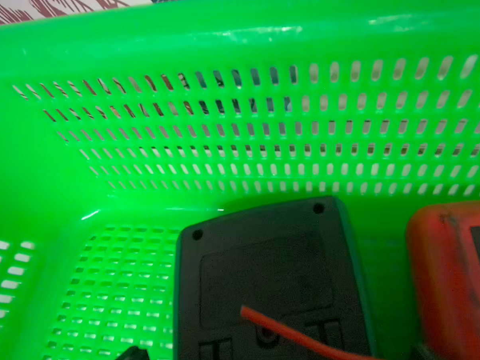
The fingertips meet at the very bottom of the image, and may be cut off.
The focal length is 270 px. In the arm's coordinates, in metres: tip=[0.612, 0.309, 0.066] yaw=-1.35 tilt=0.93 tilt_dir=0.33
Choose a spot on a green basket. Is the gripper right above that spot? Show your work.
Green basket: pixel (265, 17)
Going straight down, the gripper lands at: (278, 359)
Offset right in the image ≈ 0.002 m
Offset up in the image ≈ 0.093 m
Image right, in the arm's axes = (cos(yaw), sin(yaw)) = (cos(-1.35), sin(-1.35)) = (0.219, -0.976)
Image up, in the arm's axes = (-sin(yaw), cos(yaw)) = (0.976, 0.219)
Move = offset right × image right + offset up × image up = 0.002 × (0.219, -0.976) + 0.093 × (0.976, 0.219) = (0.091, 0.018) m
Target = tip + move = (0.612, 0.309) + (0.091, 0.018) = (0.703, 0.327) m
Distance to move = √(0.091² + 0.018²) = 0.093 m
Lined up (within 0.02 m)? 0.093 ≥ 0.02, so no
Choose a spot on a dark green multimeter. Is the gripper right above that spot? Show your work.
Dark green multimeter: pixel (273, 292)
Going straight down, the gripper lands at: (278, 359)
Offset right in the image ≈ -0.003 m
Offset up in the image ≈ 0.022 m
Image right, in the arm's axes = (cos(yaw), sin(yaw)) = (cos(-1.35), sin(-1.35)) = (0.219, -0.976)
Image up, in the arm's axes = (-sin(yaw), cos(yaw)) = (0.976, 0.219)
Move = offset right × image right + offset up × image up = -0.003 × (0.219, -0.976) + 0.022 × (0.976, 0.219) = (0.021, 0.008) m
Target = tip + move = (0.612, 0.309) + (0.021, 0.008) = (0.633, 0.317) m
Distance to move = √(0.021² + 0.008²) = 0.022 m
Lined up (within 0.02 m)? 0.022 ≥ 0.02, so no
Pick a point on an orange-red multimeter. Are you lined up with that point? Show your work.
Orange-red multimeter: pixel (443, 280)
Going straight down, the gripper lands at: (278, 359)
Offset right in the image ≈ 0.062 m
Offset up in the image ≈ 0.026 m
Image right, in the arm's axes = (cos(yaw), sin(yaw)) = (cos(-1.35), sin(-1.35)) = (0.219, -0.976)
Image up, in the arm's axes = (-sin(yaw), cos(yaw)) = (0.976, 0.219)
Move = offset right × image right + offset up × image up = 0.062 × (0.219, -0.976) + 0.026 × (0.976, 0.219) = (0.039, -0.055) m
Target = tip + move = (0.612, 0.309) + (0.039, -0.055) = (0.651, 0.254) m
Distance to move = √(0.039² + (-0.055)²) = 0.067 m
Lined up (within 0.02 m)? 0.067 ≥ 0.02, so no
